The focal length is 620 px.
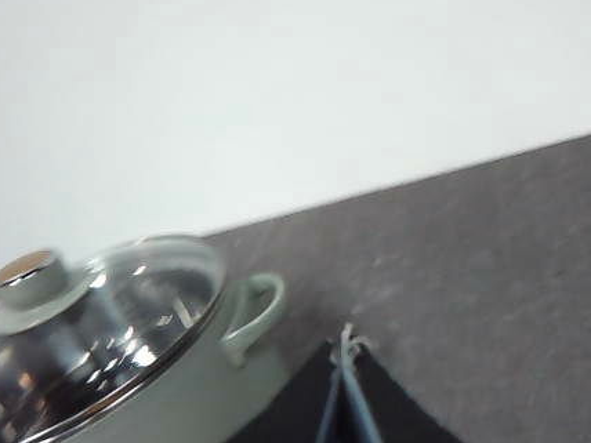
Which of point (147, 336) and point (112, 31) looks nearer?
point (147, 336)

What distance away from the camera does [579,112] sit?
72.2 centimetres

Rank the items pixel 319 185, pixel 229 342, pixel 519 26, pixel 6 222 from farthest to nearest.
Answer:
pixel 6 222
pixel 319 185
pixel 519 26
pixel 229 342

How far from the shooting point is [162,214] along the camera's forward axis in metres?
0.89

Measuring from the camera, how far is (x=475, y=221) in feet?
2.10

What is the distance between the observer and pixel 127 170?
0.86m

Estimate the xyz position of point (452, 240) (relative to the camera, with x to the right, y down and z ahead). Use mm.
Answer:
(160, 20, 623)

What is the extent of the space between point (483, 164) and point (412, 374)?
1.217ft

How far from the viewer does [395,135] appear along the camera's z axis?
77.6 centimetres

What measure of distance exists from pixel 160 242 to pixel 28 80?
44.4 cm

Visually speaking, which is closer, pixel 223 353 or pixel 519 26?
pixel 223 353

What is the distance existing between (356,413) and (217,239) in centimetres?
76.0

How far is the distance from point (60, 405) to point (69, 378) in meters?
0.02

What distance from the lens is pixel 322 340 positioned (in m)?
0.56

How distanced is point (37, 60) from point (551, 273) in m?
0.66

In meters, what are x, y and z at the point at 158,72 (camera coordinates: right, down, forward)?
(-0.168, -0.184, 0.790)

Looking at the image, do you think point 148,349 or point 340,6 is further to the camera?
point 340,6

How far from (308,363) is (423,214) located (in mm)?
604

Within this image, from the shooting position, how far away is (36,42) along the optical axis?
800 mm

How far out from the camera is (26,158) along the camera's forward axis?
88.0 cm

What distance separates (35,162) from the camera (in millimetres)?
881

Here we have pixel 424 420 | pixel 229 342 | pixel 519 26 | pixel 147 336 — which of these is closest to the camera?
pixel 424 420

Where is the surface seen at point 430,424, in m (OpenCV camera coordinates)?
(0.020, 0.031, 0.092)
